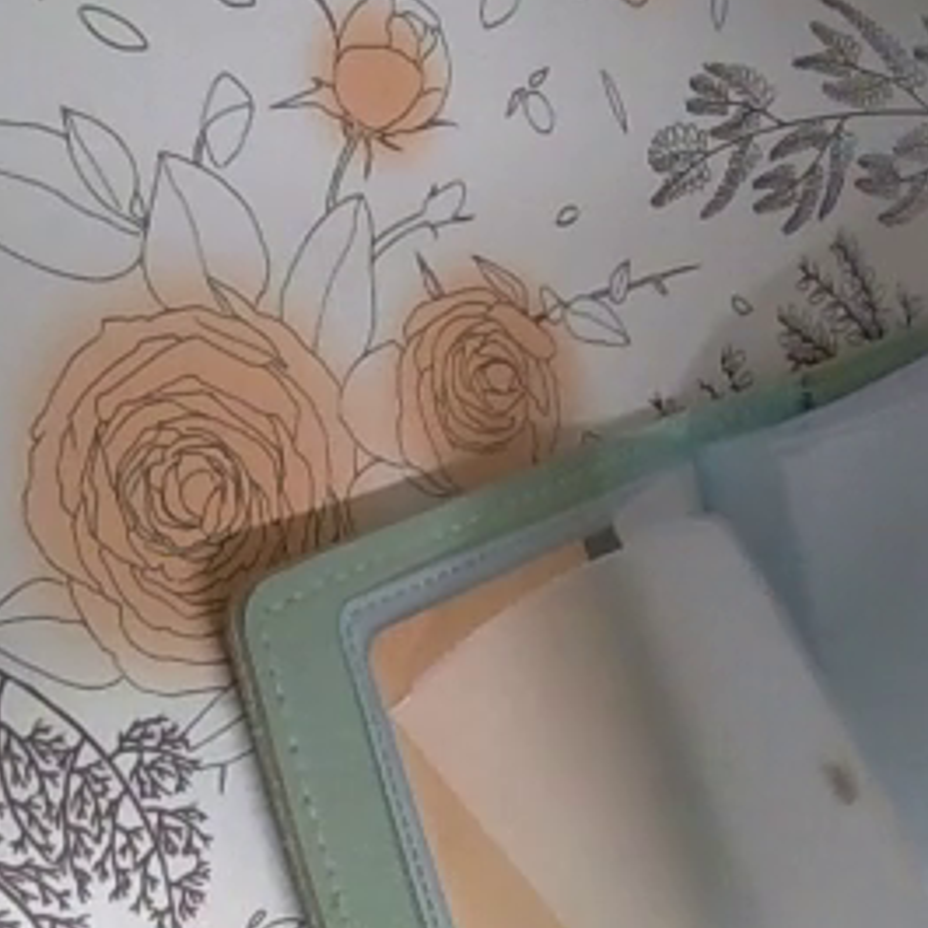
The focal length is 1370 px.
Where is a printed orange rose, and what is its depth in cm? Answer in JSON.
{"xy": [194, 467], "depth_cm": 14.6}
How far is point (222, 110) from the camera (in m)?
0.147
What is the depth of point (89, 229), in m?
0.138
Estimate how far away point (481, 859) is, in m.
0.161
